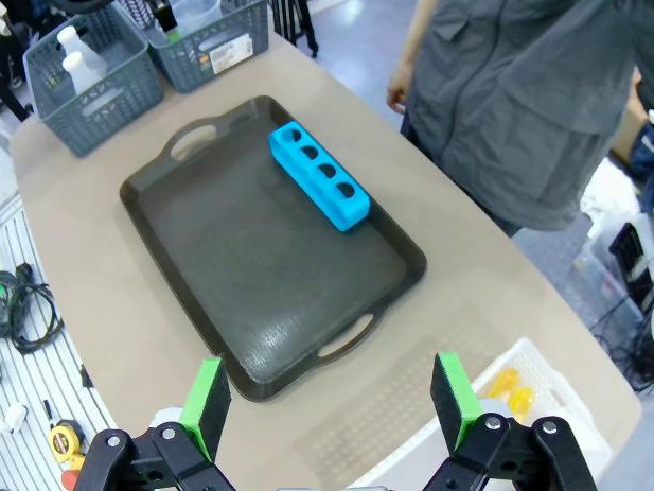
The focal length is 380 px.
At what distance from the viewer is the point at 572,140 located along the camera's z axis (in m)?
0.439

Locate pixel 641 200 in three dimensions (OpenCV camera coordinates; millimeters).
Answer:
(1634, -244, 1513)

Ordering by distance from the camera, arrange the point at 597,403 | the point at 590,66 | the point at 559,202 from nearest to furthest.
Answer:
the point at 590,66, the point at 597,403, the point at 559,202

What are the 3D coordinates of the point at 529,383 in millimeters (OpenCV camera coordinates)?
(255, 172, 417)

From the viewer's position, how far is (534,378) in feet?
1.328

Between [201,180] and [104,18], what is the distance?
50.9cm

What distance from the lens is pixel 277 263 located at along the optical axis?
0.506 metres

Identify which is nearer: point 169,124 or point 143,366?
point 143,366

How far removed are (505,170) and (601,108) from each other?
185 millimetres

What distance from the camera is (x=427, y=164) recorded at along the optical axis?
0.570m

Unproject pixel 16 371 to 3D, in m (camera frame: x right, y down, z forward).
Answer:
(-0.629, 0.250, 0.565)

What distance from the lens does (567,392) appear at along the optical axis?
1.219 ft

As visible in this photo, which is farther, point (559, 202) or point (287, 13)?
point (287, 13)

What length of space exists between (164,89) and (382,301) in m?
0.553

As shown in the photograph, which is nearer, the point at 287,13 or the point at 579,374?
the point at 579,374

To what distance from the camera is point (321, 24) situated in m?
2.035

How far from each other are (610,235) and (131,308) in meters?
1.729

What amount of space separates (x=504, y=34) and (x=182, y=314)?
578 mm

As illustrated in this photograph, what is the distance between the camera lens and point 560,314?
1.564 feet

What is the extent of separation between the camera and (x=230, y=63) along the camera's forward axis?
0.644 meters

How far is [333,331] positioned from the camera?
1.548 ft

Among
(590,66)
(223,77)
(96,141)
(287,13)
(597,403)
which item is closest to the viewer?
(590,66)

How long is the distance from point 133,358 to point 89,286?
5.38 inches
